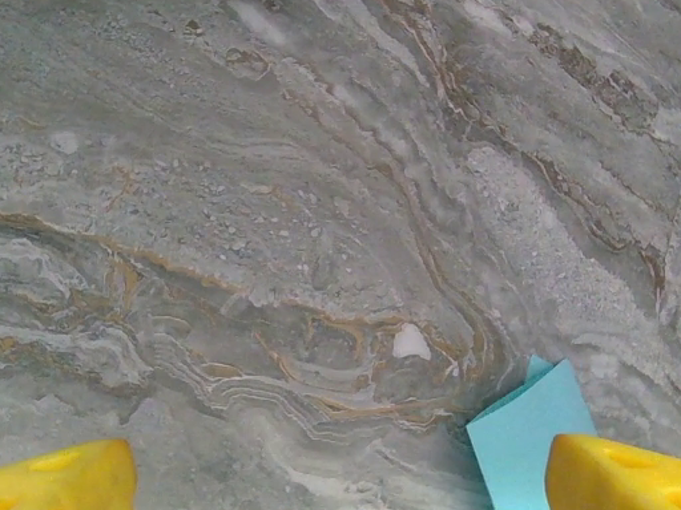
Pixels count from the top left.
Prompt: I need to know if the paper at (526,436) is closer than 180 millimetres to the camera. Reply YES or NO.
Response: NO

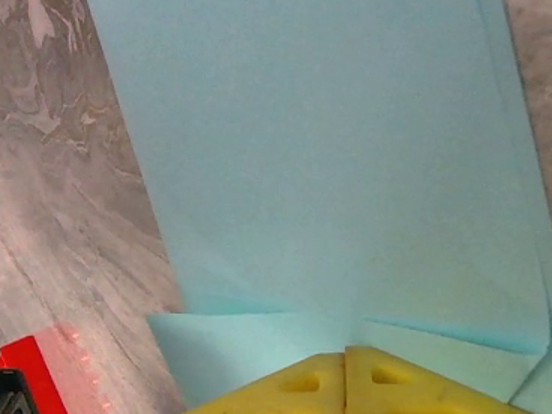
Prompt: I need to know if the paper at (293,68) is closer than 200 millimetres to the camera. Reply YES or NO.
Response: YES

